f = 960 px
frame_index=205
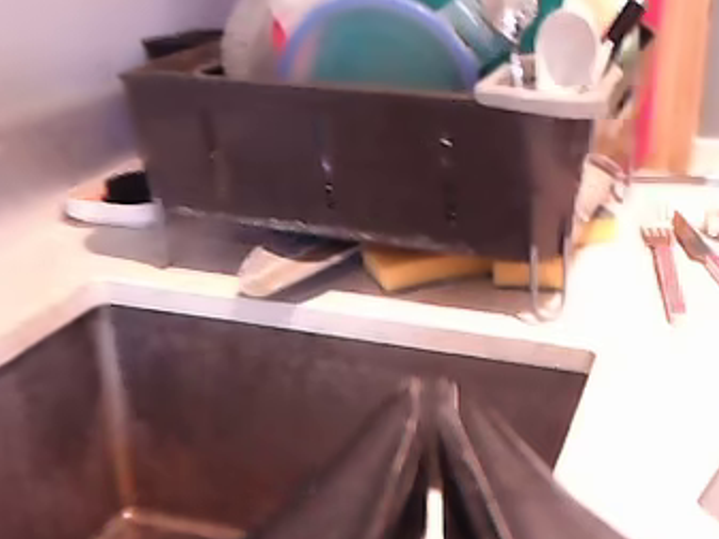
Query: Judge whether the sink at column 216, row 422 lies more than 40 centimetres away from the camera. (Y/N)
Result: Y.
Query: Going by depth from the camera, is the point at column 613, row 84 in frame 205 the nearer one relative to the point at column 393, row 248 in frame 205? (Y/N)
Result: Y.
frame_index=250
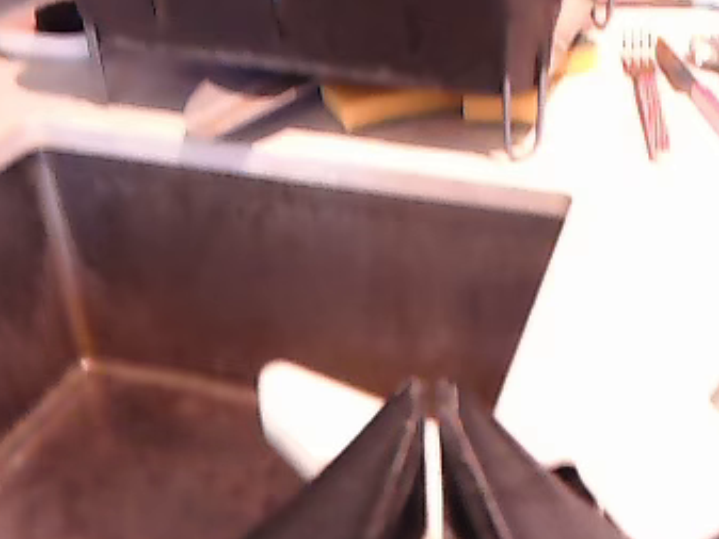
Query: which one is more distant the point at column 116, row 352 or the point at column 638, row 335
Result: The point at column 116, row 352.
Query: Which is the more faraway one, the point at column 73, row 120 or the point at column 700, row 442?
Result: The point at column 73, row 120.
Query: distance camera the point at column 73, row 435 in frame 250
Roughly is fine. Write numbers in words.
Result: Seventy-three centimetres.
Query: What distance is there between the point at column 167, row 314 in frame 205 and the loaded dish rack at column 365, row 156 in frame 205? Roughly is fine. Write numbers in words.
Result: Twenty-two centimetres.
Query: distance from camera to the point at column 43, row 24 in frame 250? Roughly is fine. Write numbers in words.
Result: Eighty centimetres.
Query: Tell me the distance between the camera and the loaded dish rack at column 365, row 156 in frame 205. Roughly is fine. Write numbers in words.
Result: Sixty-five centimetres.
